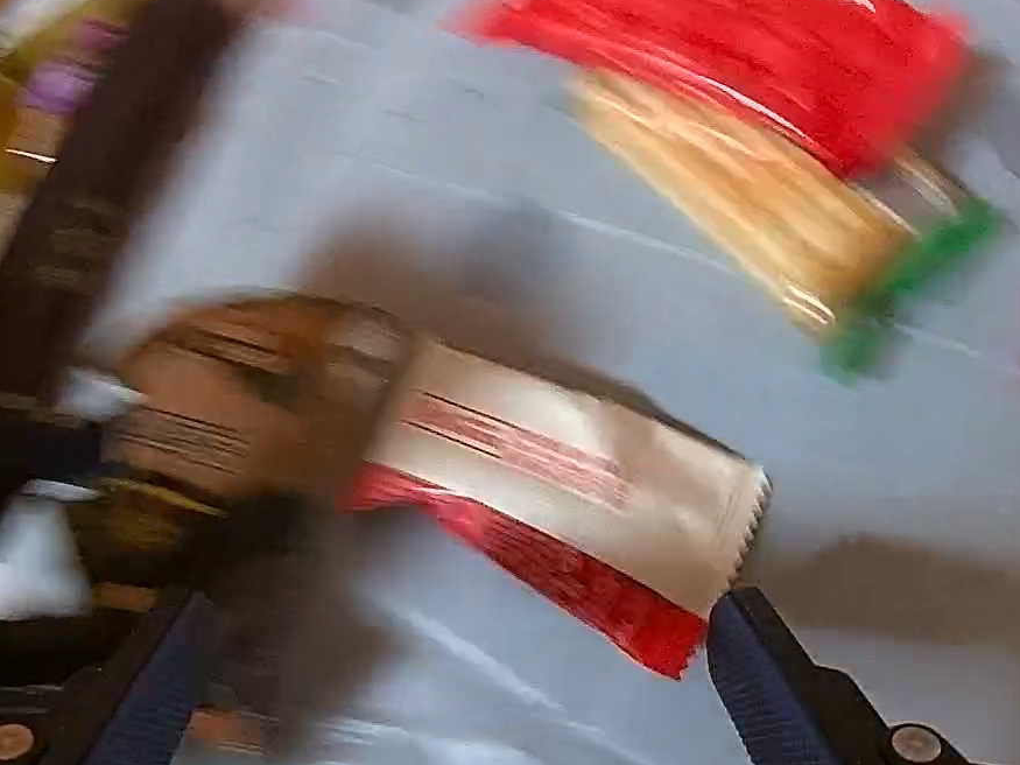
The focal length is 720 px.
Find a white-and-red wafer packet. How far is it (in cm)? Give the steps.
Location: (624, 516)
Edge pixels: (518, 577), (607, 399)
Apparent size = sqrt((607 - 518)^2 + (577 - 399)^2) = 199 px
Actual size: about 4.2 cm
Depth = focal length * actual size / apparent size = 720 * 4.2 / 199 = 15.2 cm
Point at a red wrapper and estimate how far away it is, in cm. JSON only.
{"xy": [701, 9], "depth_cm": 14.1}
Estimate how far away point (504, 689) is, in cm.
14.4
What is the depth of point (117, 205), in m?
0.27
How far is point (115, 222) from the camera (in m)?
0.27
